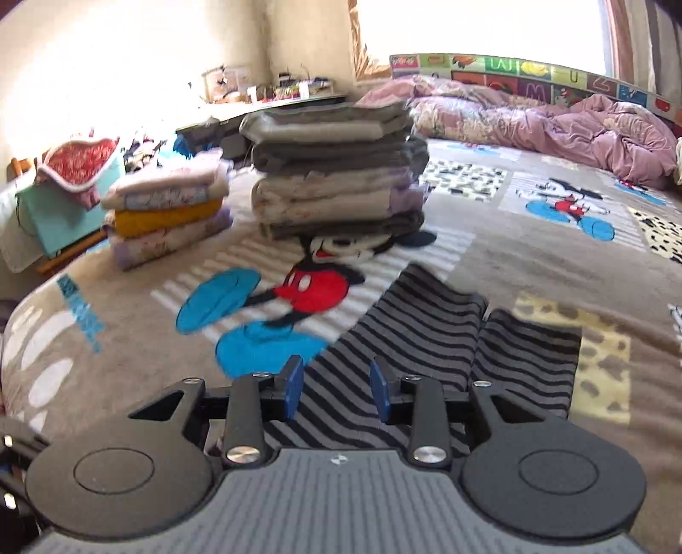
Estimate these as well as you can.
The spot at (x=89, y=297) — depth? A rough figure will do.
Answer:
Close to 39 centimeters.
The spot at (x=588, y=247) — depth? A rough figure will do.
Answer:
Close to 37 centimeters.
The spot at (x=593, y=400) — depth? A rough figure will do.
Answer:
Close to 18 centimeters.
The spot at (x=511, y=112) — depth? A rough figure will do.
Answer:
Close to 102 centimeters.
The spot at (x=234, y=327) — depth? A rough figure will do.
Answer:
Close to 30 centimeters.
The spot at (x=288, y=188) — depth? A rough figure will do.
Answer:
Close to 43 centimeters.
